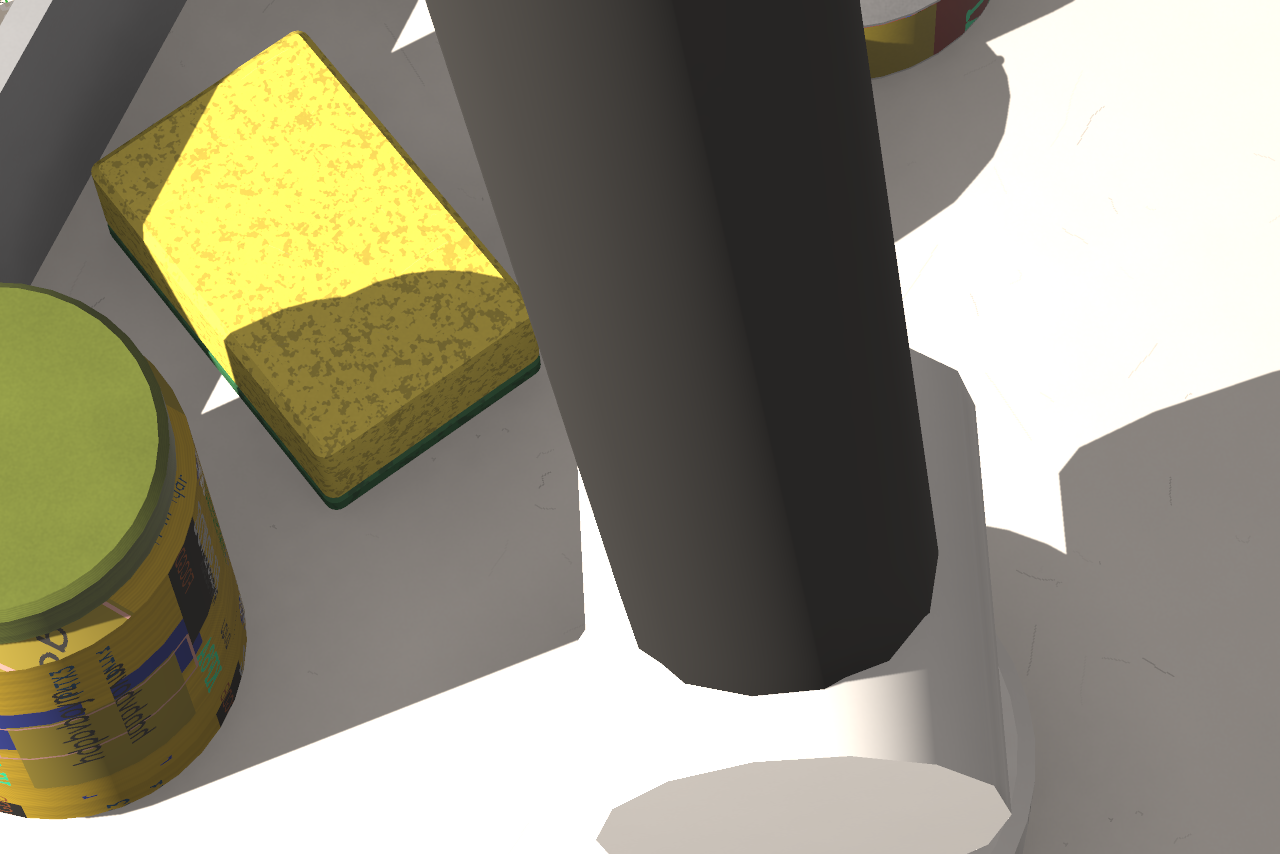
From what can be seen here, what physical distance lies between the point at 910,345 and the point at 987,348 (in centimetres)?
1.8

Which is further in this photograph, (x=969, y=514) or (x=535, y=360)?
(x=535, y=360)

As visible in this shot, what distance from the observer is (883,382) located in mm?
732

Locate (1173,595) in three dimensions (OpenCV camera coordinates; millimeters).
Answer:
(120, 38, 986)

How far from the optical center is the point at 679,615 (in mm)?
792

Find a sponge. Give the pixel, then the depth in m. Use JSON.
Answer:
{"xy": [318, 268], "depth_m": 0.988}

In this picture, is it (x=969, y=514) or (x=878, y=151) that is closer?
(x=878, y=151)

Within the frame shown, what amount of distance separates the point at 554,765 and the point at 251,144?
166 millimetres

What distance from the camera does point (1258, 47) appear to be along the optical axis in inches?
40.99

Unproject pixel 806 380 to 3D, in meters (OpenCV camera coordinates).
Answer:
(0.027, -0.007, 0.702)

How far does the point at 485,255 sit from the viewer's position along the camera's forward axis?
989 mm

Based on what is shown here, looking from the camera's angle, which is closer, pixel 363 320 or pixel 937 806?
pixel 937 806

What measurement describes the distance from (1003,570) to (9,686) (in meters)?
0.232

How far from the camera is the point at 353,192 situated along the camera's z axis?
99.6 cm

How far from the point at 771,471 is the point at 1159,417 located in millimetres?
295

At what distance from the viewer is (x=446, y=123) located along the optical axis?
3.411ft

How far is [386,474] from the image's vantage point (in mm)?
1000

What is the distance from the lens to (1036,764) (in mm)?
970
